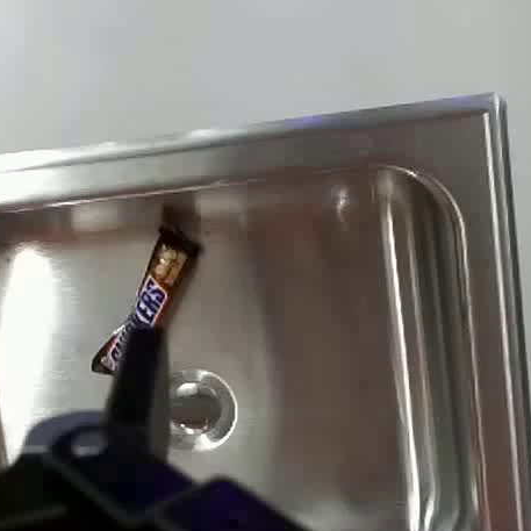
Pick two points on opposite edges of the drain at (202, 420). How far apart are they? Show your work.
Real span: about 6.6 cm
Endpoints: (202, 370), (202, 450)
Apparent span = 450 - 370 = 80 px
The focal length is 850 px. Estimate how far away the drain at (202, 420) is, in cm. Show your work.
Distance from the camera = focal length * real span / apparent span = 850 * 6.6 / 80 = 70.1 cm
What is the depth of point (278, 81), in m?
0.57
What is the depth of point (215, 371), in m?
0.68
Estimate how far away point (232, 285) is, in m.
0.66
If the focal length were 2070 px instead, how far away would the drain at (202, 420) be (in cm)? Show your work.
Distance from the camera = focal length * real span / apparent span = 2070 * 6.6 / 80 = 170.8 cm
